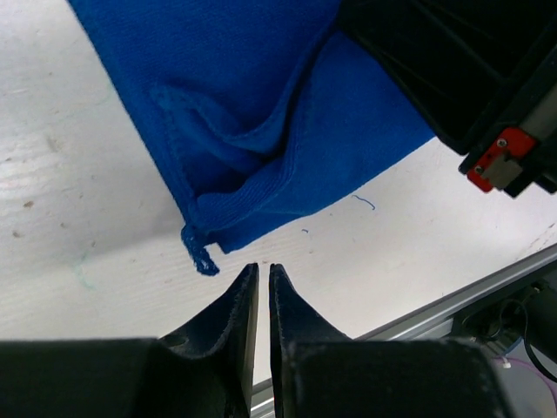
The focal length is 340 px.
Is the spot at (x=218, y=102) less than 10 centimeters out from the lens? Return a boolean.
False
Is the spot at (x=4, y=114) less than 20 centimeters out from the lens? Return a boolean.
True
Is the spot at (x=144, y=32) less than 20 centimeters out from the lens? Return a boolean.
True
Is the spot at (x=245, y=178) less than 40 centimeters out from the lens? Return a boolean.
True
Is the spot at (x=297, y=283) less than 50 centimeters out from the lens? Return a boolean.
True
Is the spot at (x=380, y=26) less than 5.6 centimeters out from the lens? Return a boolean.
False
